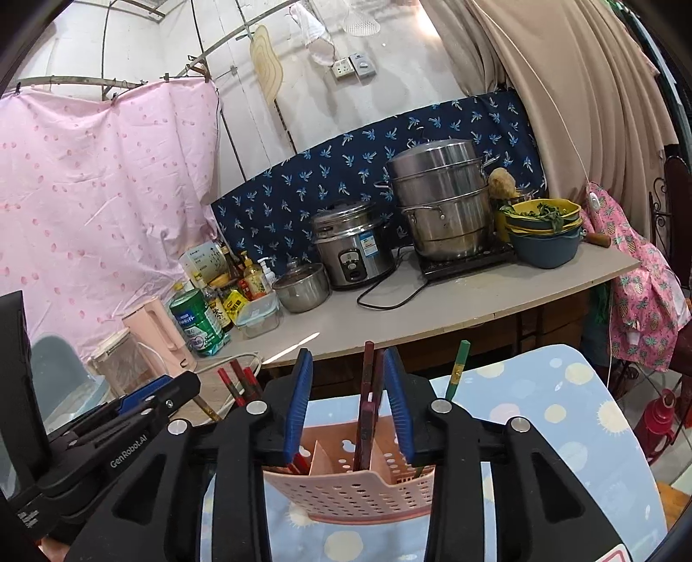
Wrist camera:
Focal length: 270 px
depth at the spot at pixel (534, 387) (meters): 0.327
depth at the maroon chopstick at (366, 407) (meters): 0.148
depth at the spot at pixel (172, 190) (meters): 0.862
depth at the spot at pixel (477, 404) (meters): 0.355
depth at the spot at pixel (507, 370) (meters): 0.387
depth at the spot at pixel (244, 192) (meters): 1.080
